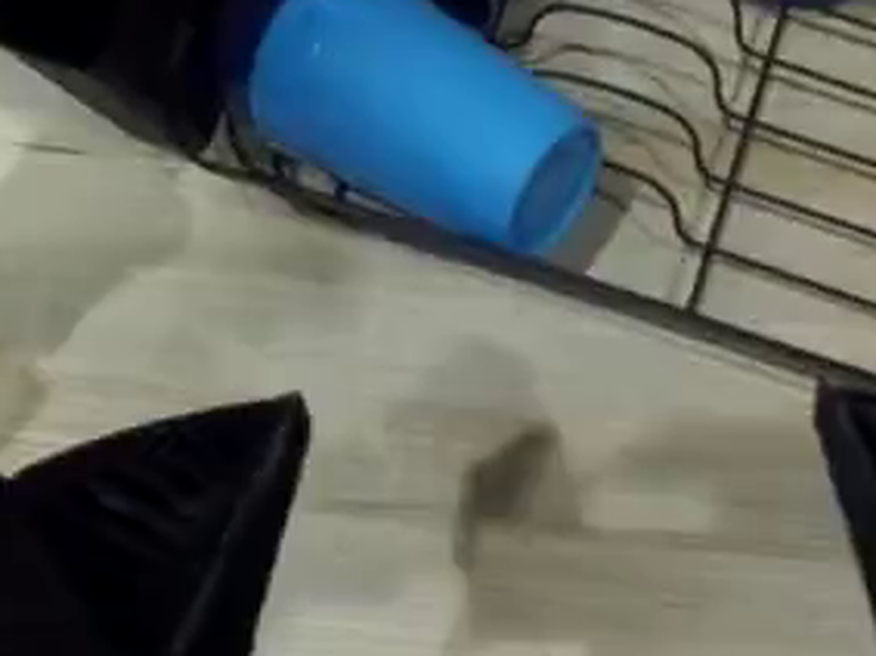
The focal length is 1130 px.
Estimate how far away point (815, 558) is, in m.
0.437
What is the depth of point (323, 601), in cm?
43.8
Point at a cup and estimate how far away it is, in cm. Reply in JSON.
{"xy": [369, 82], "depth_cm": 36.5}
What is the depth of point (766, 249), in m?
0.458
